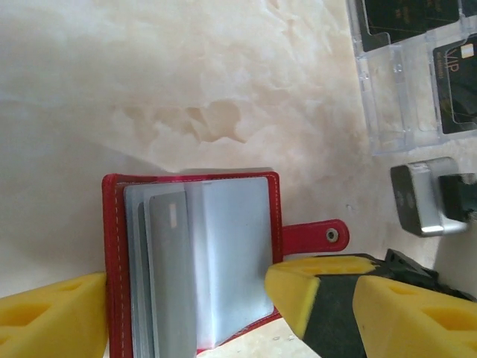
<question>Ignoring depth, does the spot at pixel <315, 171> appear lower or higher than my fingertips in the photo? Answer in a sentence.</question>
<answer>The spot at pixel <315, 171> is higher in the photo.</answer>
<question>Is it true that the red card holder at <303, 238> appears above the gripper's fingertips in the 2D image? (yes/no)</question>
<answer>Yes.</answer>
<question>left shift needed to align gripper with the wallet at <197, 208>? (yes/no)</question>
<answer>yes</answer>
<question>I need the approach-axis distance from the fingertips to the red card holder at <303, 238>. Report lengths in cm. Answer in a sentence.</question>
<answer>The forward distance from the fingertips along the gripper's pointing direction to the red card holder at <303, 238> is 10.5 centimeters.</answer>
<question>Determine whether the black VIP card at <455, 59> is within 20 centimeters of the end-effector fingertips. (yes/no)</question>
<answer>no</answer>
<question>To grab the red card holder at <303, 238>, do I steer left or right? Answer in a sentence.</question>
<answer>Aligning the TCP with the red card holder at <303, 238> requires a shift to the right.</answer>
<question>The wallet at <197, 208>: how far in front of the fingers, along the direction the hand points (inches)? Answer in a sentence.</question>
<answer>For the fingertips to be even with the wallet at <197, 208>, the arm must advance 2.8 inches.</answer>
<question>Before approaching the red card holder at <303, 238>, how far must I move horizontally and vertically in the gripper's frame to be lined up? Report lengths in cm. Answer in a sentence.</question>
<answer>Aligning the claw with the red card holder at <303, 238> in gripper coordinates takes 4.9 centimeters to the right and 5.9 centimeters down.</answer>
